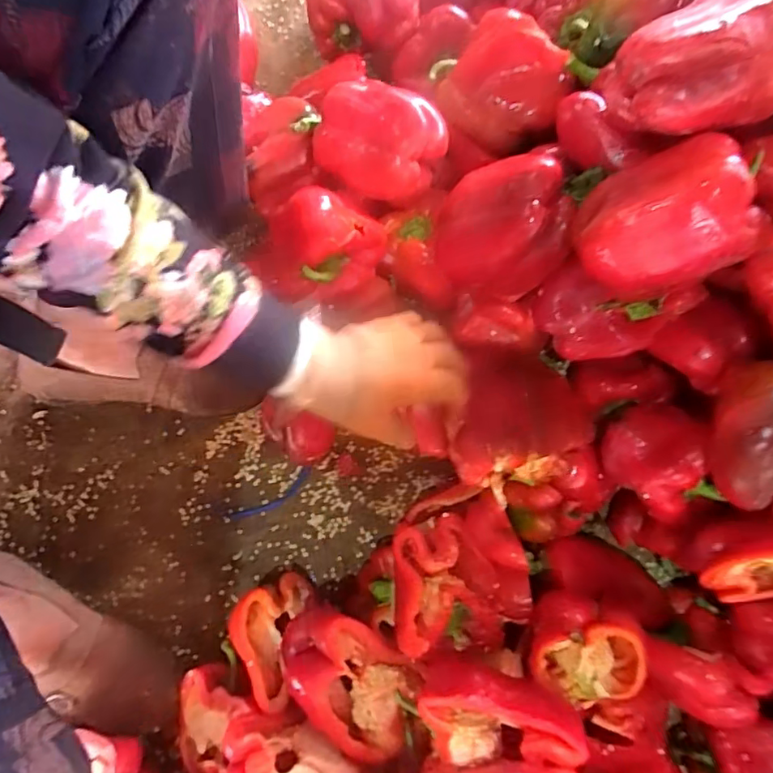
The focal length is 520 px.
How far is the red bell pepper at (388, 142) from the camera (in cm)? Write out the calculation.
Endpoints: (320, 110), (447, 151)
Physical size ~ 12.2 cm
Size in the image = sqrt((447 - 320)**2 + (151 - 110)**2) = 133 px
Depth = focal length * physical size / size in the image = 520 * 12.2 / 133 = 47.7 cm
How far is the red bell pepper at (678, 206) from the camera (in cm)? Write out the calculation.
Endpoints: (579, 262), (755, 178)
Physical size ~ 13.9 cm
Size in the image = sqrt((755 - 579)**2 + (262 - 178)**2) = 195 px
Depth = focal length * physical size / size in the image = 520 * 13.9 / 195 = 37.1 cm
